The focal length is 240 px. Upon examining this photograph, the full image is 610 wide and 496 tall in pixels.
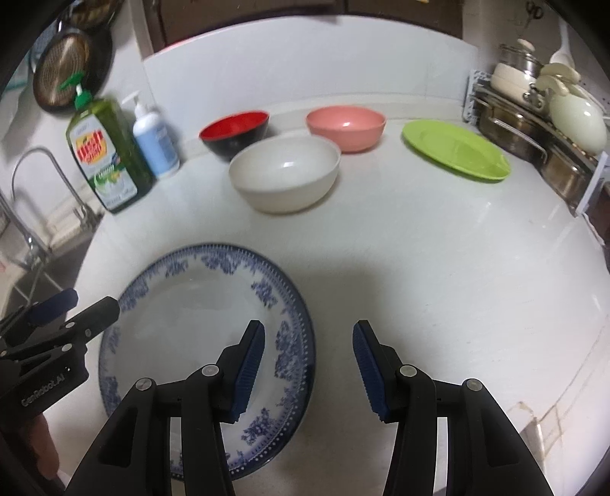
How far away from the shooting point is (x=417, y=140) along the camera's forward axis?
1.044 feet

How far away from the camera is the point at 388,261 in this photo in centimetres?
20.1

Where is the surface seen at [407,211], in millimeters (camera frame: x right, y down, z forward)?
(109, -55, 237)

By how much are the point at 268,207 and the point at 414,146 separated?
0.245 metres

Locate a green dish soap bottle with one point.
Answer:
[101,155]

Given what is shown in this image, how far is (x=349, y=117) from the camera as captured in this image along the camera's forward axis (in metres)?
0.339

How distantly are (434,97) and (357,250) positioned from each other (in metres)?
0.482

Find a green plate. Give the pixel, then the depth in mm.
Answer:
[456,153], 314 mm

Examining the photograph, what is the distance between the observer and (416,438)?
4.5cm

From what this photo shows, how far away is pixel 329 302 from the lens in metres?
0.183

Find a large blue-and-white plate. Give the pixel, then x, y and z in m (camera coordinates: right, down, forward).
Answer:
(191, 324), at (-0.099, 0.053, 0.177)

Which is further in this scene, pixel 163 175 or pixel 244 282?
pixel 163 175

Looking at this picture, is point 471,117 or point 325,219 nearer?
point 325,219

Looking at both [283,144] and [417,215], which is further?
[283,144]

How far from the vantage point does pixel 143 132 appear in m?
0.268

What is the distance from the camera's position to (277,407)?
0.129m

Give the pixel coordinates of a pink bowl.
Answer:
[345, 126]

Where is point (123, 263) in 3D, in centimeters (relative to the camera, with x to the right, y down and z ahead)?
(-24.0, 0.1, 23.8)

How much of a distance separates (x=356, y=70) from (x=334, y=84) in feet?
0.177

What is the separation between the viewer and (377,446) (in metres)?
0.114

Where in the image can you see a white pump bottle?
[154,139]

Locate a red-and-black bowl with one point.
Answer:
[235,132]

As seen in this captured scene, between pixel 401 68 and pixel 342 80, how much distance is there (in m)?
0.138
